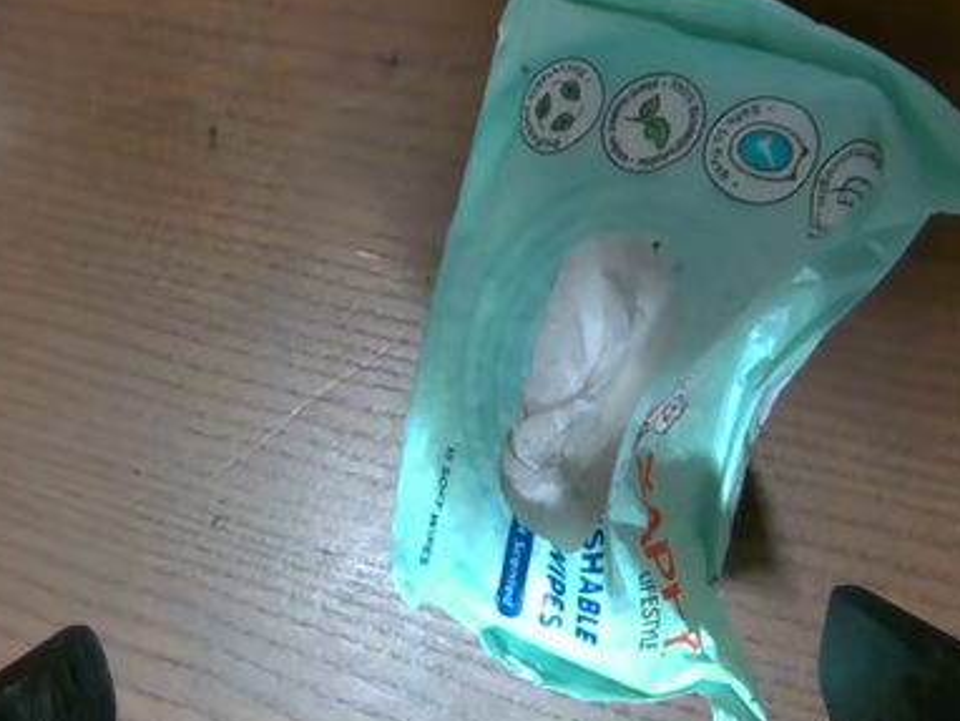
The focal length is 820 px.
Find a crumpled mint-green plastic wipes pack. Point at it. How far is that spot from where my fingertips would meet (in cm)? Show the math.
Where the fingertips would meet: pixel (441, 682), depth ≈ 9.5 cm
Crumpled mint-green plastic wipes pack: pixel (637, 365), depth ≈ 11.6 cm
Forward = object depth - fingertip depth = 11.6 - 9.5 = 2.1 cm
Right of the fingertips ≈ 2.8 cm
Down from the fingertips ≈ -3.7 cm
Distance = √(forward² + right² + down²) = √(2.1² + 2.8² + (-3.7)²) = 5.1 cm
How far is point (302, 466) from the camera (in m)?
0.169
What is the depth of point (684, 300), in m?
0.111
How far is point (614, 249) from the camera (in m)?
0.113
